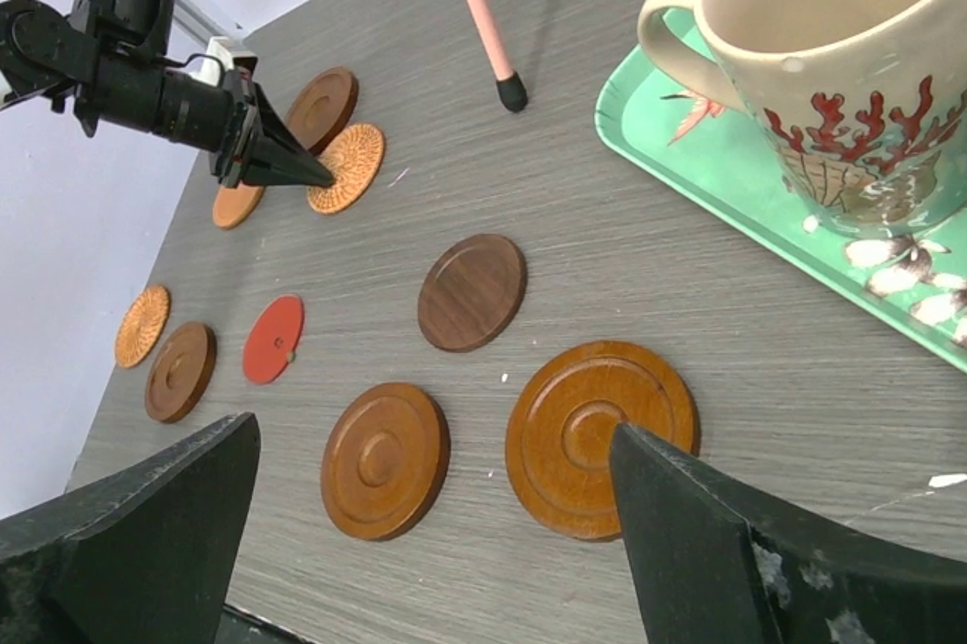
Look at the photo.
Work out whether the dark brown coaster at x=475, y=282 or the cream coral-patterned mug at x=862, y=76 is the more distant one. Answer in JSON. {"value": "dark brown coaster"}
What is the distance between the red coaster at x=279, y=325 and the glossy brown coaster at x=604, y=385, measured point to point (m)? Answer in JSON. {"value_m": 0.336}
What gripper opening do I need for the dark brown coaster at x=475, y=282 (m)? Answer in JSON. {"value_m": 0.089}
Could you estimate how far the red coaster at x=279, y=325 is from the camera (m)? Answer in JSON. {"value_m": 0.593}
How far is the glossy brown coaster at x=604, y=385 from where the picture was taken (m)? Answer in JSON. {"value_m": 0.358}
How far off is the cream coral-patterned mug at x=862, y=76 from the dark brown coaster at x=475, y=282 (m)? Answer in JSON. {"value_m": 0.273}
